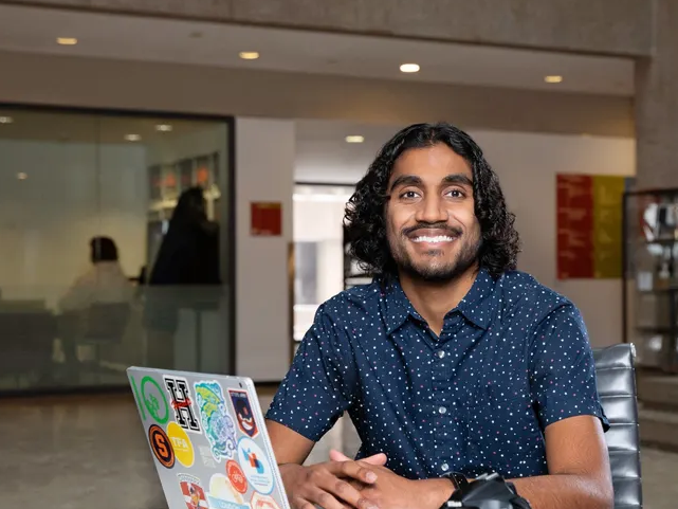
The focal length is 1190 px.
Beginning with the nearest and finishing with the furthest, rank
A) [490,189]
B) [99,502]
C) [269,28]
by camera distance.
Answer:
[490,189] → [99,502] → [269,28]

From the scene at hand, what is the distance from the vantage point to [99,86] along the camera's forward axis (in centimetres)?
1075

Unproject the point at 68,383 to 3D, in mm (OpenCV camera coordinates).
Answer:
(-2373, 1137, 10672)

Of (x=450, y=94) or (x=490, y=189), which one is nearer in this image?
(x=490, y=189)

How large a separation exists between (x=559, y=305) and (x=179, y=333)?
913cm

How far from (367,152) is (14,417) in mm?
5001

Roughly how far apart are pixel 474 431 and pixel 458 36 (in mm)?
7701

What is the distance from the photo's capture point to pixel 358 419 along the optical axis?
2.26 metres

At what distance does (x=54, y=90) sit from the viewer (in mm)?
10602

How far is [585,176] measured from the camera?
41.9ft

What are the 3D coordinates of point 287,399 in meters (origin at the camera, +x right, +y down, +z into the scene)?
(-0.10, 0.27, 2.21)

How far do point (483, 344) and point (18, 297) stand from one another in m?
8.93

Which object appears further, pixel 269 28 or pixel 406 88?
pixel 406 88

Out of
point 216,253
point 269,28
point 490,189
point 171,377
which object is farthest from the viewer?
point 216,253

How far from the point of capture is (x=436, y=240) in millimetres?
2230

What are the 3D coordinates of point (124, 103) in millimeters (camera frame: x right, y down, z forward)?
(-1906, -1347, 10842)

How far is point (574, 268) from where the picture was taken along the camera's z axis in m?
12.7

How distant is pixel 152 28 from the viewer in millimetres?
9350

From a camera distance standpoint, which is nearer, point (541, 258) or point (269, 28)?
point (269, 28)

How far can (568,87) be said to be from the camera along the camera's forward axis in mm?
12268

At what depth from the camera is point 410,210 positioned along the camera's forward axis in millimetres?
2254

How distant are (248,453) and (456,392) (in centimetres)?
70

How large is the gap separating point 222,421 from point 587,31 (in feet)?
29.3
